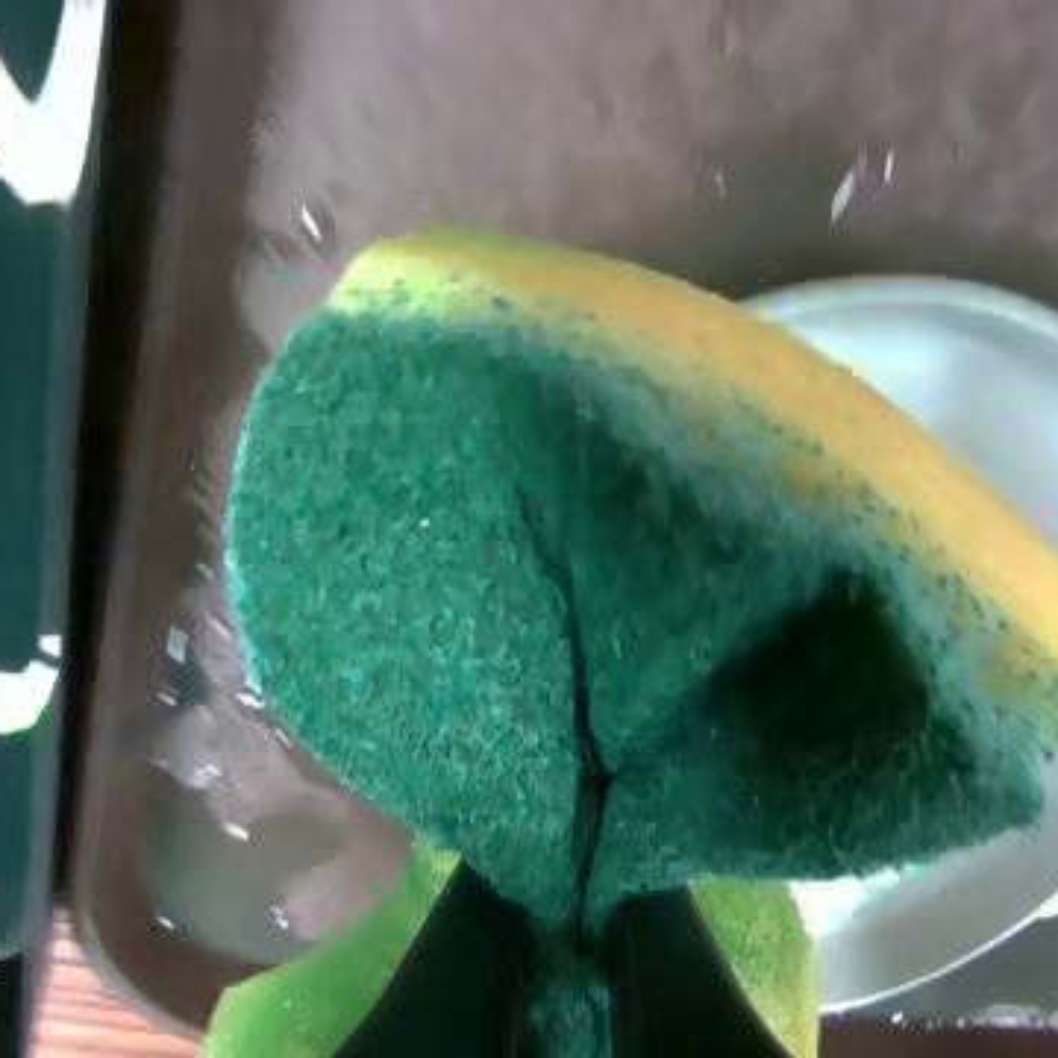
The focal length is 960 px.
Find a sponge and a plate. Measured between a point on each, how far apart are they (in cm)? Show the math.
Sponge: at (671, 636), depth ≈ 7.4 cm
Plate: at (1035, 407), depth ≈ 21.9 cm
Offset in the image plane ≈ 10.6 cm
Depth offset = 21.9 − 7.4 = 14.5 cm
Distance = √(offset in the image plane² + depth offset²) = √(10.6² + 14.5²) = 18.0 cm
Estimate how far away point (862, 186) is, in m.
0.194
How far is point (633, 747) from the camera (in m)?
0.076
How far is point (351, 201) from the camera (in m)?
0.180
